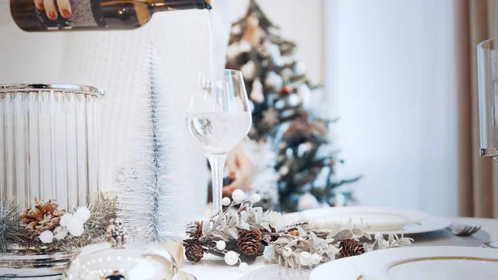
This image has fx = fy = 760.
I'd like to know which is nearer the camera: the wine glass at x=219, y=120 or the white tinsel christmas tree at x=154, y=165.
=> the white tinsel christmas tree
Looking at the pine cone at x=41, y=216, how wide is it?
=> 5.2 centimeters
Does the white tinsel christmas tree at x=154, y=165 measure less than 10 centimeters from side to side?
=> yes
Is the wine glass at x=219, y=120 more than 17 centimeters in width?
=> no
